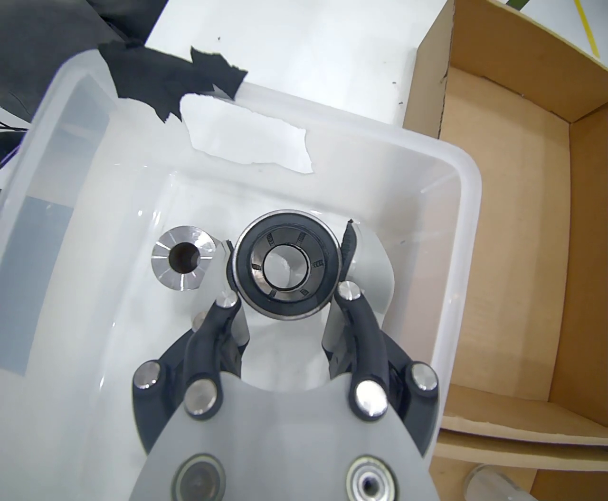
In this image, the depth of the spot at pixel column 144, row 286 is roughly 174 millimeters.
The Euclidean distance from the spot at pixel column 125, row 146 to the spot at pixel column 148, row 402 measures 150 millimeters.
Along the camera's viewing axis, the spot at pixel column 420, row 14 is 233 millimeters out.
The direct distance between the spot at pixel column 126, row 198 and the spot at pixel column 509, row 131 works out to 362 millimeters.
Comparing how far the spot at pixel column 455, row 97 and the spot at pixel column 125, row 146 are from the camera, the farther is the spot at pixel column 455, row 97.
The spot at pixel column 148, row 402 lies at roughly 62 millimeters from the camera.
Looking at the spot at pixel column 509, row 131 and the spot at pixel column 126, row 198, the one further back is the spot at pixel column 509, row 131.
